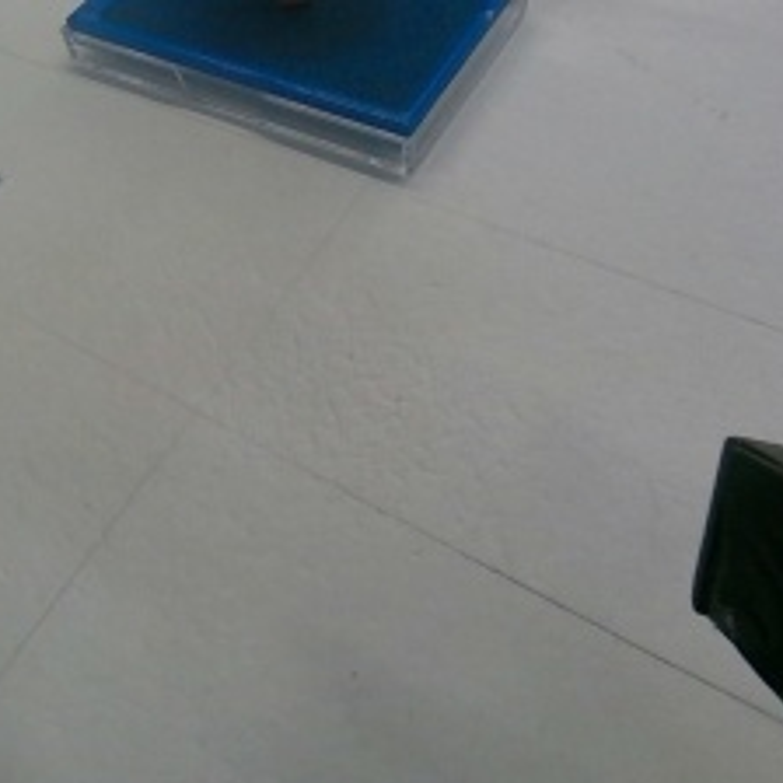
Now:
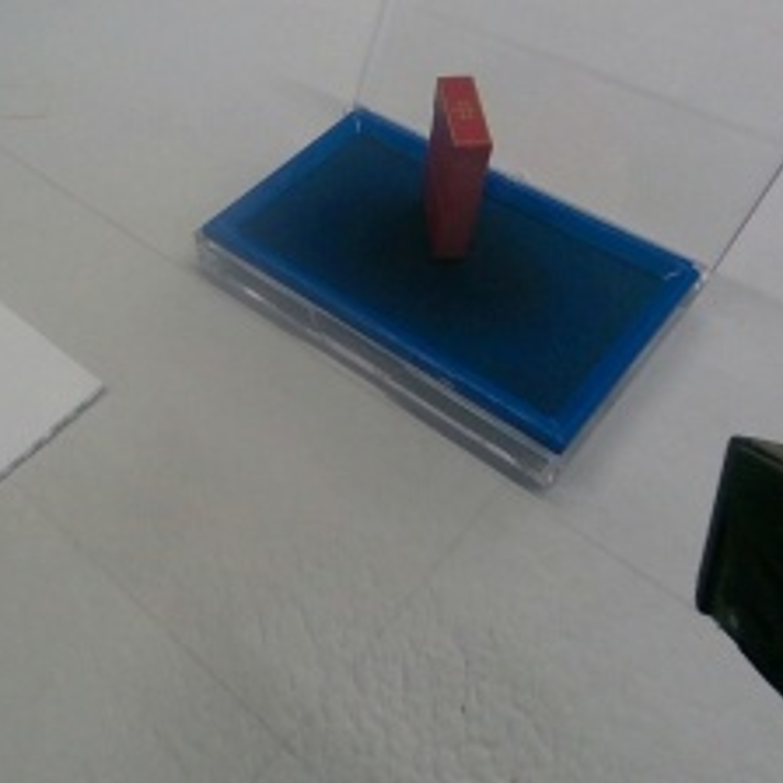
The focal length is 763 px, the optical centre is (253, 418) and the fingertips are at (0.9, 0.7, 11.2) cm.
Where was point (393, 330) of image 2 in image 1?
[253, 68]
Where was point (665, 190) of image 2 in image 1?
out of view
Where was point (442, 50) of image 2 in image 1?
out of view
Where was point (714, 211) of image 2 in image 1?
out of view
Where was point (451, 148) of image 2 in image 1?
out of view
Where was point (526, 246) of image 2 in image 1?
out of view
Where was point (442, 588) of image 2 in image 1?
[321, 271]
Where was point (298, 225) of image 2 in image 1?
[160, 1]
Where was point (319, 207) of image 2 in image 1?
out of view
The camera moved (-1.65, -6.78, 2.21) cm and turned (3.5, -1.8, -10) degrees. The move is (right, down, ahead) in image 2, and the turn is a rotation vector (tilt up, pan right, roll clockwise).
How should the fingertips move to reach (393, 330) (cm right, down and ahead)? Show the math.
Match in image 1: (253, 68)
Lens distortion: small
Without the rotation = (253, 68) rotated by (-3.5, 1.8, 10) degrees = (332, 129)
Shift in y = 129 − 330 = -201 px
Pixels from centre = 129 − 418 = -289 px
Depth = (focal length × move down − pixels from centre × move ahead) ÷ shift = (763 × (-6.78) − (-289) × 2.21) ÷ (-201) = (-5173.14 − (-638.69)) ÷ (-201) = -4534.45 ÷ (-201) = 22.6 cm
Right of the camera = (x − centre x) × depth ÷ focal length = (393 − 253) × 22.6 ÷ 763 = 4.1 cm
Down from the camera = (y − centre y) × depth ÷ focal length = (330 − 418) × 22.6 ÷ 763 = -2.6 cm
From the fingertips = (right, down, depth) − fingertips = (4.1, -2.6, 22.6) − (0.9, 0.7, 11.2) = (3.2, -3.3, 11.4) cm
Between the fingers? no
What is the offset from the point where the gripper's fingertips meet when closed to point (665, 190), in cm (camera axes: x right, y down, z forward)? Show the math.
Match in image 1: out of view, so can't triangulate
Depth by eye ≈ 25.5 cm
Right of the camera ≈ 13.9 cm
Down from the camera ≈ -7.7 cm
From the fingertips = (right, down, depth) − fingertips = (13.9, -7.7, 25.5) − (0.9, 0.7, 11.2) = (13.0, -8.4, 14.3) cm
Between the fingers? no
